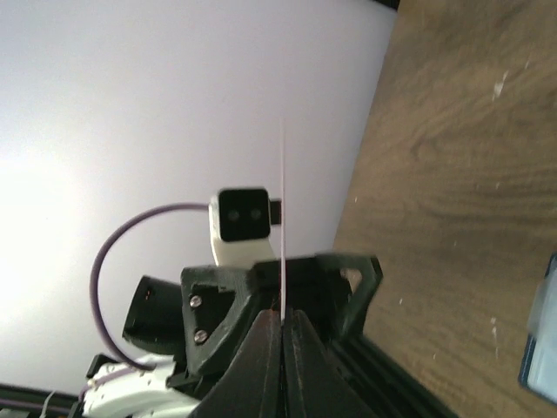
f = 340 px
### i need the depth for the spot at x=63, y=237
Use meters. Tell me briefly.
The spot at x=63, y=237 sits 0.661 m from the camera.

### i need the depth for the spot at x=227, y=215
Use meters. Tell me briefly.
The spot at x=227, y=215 sits 0.254 m from the camera.

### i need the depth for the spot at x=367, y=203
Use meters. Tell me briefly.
The spot at x=367, y=203 sits 0.602 m from the camera.

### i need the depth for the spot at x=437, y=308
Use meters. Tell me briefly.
The spot at x=437, y=308 sits 0.363 m from the camera.

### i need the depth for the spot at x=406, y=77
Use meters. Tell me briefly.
The spot at x=406, y=77 sits 0.589 m from the camera.

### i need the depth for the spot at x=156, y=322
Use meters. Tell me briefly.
The spot at x=156, y=322 sits 0.294 m from the camera.

